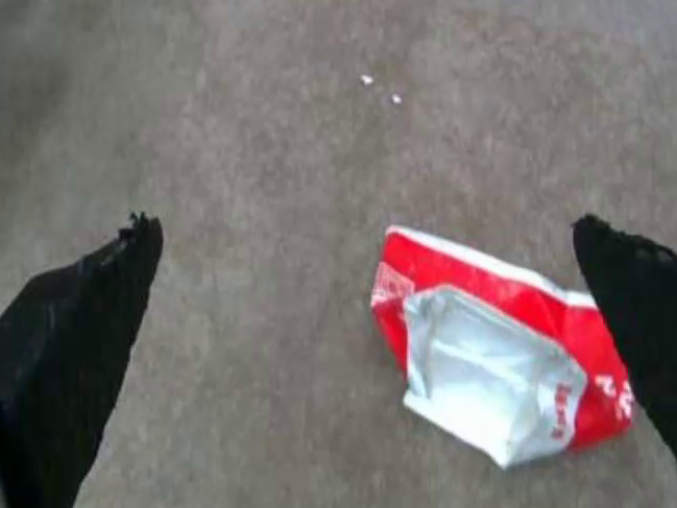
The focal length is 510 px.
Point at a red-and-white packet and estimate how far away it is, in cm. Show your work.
Pixel: (510, 363)
Opposite edges: (375, 316), (631, 411)
Size in pixels = √((631 - 375)² + (411 - 316)²) = 273 px
Actual size ≈ 14.4 cm
Depth = focal length · actual size / size in pixels = 510 · 14.4 / 273 = 26.9 cm
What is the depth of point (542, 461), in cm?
29.1
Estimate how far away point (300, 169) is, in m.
0.401
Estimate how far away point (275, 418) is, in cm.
32.7
